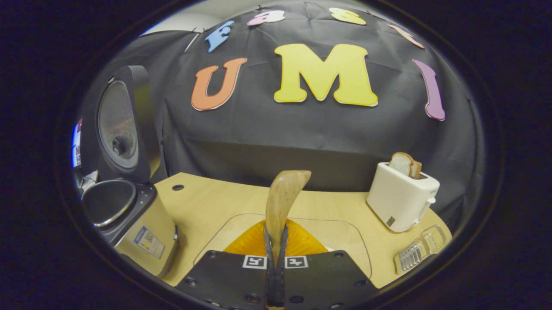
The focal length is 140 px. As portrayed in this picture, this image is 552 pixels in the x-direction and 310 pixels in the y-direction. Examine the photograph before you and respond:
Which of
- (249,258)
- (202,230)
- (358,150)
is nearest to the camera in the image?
(249,258)

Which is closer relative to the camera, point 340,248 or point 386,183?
point 340,248

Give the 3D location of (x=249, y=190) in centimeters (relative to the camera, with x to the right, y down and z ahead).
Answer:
(-8.6, 9.4, 50.4)

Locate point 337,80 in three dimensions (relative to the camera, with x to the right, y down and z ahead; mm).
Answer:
(210, -323, 344)

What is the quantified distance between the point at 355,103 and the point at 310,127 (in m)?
0.18

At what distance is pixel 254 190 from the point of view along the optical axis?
511mm

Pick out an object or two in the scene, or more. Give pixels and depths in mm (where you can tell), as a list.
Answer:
- clear flat tray (345, 241)
- light wooden spoon (282, 202): 111 mm
- small clear ribbed rack (418, 252)
- white toaster (403, 198)

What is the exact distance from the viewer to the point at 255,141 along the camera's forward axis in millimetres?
513

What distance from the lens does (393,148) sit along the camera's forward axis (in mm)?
344

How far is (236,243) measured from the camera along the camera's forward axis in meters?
0.09

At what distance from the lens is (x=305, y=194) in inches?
19.16

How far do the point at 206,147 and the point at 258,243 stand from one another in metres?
0.62

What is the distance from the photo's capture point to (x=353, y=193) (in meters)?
0.47

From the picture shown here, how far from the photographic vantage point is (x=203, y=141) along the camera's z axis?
602 mm

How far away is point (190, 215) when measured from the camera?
0.33m

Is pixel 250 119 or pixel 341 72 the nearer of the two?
pixel 341 72

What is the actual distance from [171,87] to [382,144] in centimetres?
118.0

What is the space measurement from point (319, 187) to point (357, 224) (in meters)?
0.23
